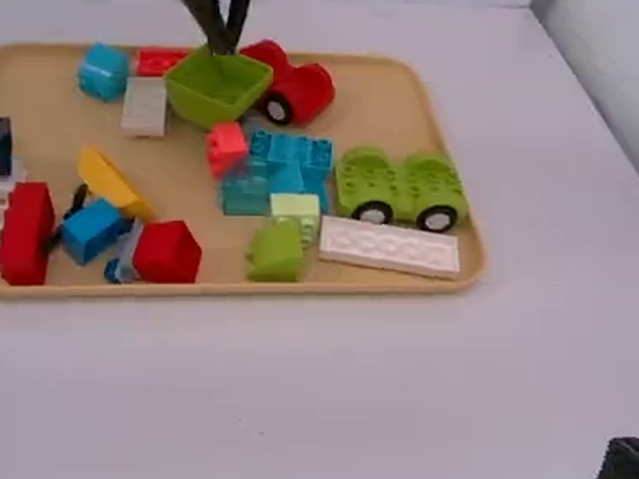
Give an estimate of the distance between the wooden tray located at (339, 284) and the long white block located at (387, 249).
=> about 4.5 centimetres
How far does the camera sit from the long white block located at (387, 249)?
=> about 43.5 centimetres
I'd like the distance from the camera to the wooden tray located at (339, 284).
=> about 41.6 centimetres
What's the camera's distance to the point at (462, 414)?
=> about 38.0 centimetres
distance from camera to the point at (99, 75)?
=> about 50.2 centimetres
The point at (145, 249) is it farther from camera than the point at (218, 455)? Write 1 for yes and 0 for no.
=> 1
